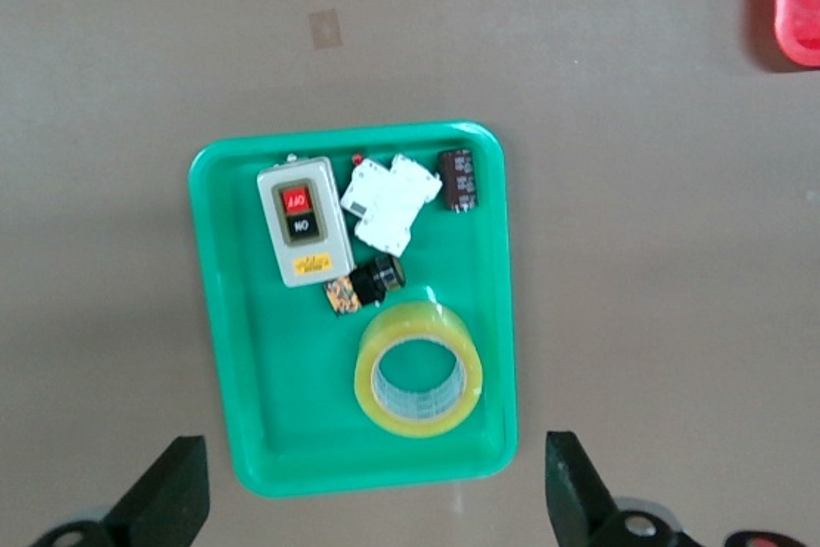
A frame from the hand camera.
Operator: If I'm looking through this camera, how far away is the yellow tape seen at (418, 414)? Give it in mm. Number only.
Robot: 512
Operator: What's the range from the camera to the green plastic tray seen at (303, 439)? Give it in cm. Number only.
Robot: 55.3
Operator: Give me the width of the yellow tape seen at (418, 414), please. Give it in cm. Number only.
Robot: 10.7
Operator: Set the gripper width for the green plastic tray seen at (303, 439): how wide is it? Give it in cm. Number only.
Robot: 26.2
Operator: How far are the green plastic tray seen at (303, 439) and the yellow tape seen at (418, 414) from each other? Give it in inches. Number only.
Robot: 4.9
